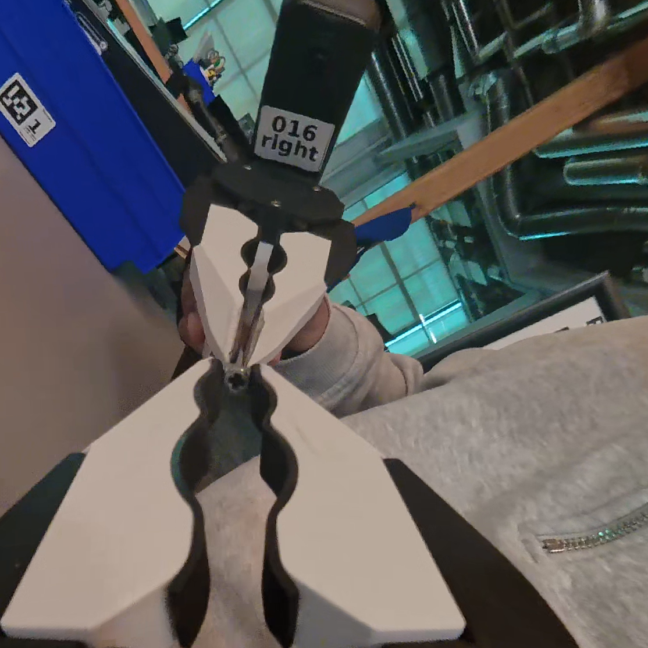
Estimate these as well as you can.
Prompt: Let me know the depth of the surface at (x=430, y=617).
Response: Approx. 6.3 centimeters

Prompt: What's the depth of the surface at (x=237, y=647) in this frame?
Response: Approx. 17.8 centimeters

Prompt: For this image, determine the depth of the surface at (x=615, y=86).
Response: Approx. 294.0 centimeters

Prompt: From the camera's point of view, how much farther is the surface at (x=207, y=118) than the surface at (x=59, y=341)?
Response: Approx. 127.1 centimeters

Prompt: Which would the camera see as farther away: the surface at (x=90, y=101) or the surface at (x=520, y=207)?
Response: The surface at (x=520, y=207)

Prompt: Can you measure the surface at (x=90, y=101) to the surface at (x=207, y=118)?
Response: Approx. 127.4 centimeters

